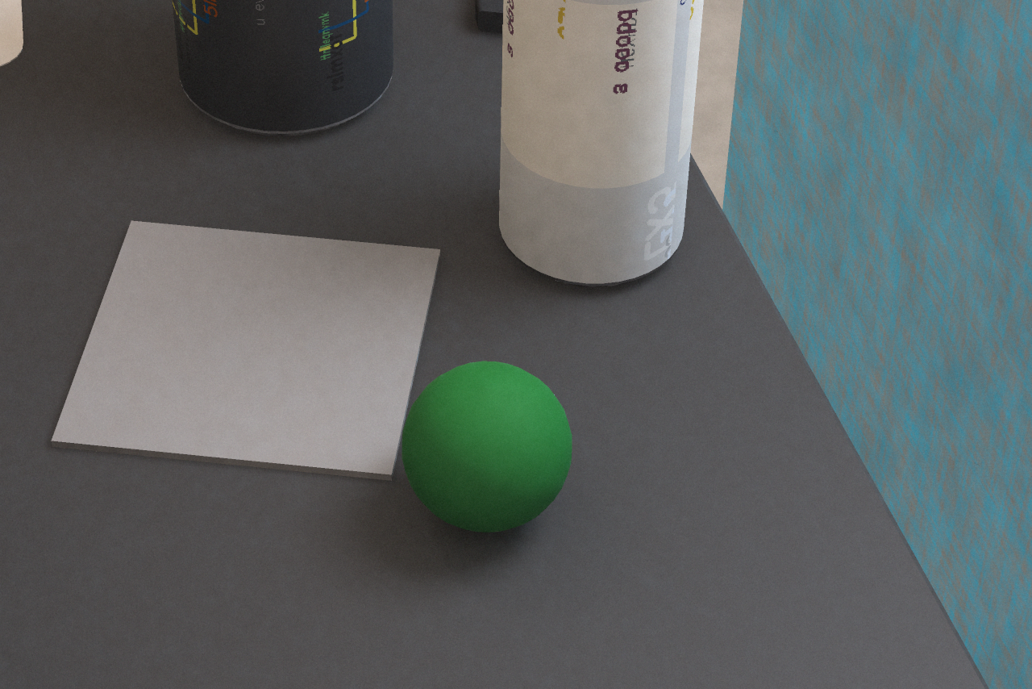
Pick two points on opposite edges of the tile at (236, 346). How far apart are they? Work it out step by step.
True size ≈ 9.0 cm
Opposite edges: (90, 332), (416, 365)
Apparent size = √((416 − 90)² + (365 − 332)²) = 328 px
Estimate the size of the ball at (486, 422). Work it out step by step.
True size ≈ 4.2 cm
Opposite edges: (486, 361), (486, 532)
Apparent size = 532 − 361 = 171 px
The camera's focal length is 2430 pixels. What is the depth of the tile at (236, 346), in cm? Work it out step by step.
Depth = focal length × true size / apparent size = 2430 × 9.0 / 328 = 66.7 cm
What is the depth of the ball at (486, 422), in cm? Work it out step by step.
Depth = focal length × true size / apparent size = 2430 × 4.2 / 171 = 59.7 cm
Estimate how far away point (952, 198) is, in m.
1.426
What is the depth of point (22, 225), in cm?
70.2
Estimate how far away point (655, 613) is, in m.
0.600
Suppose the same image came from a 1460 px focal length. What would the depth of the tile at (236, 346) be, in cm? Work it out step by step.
Depth = focal length × true size / apparent size = 1460 × 9.0 / 328 = 40.1 cm
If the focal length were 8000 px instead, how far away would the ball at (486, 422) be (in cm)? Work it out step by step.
Depth = focal length × true size / apparent size = 8000 × 4.2 / 171 = 196.5 cm
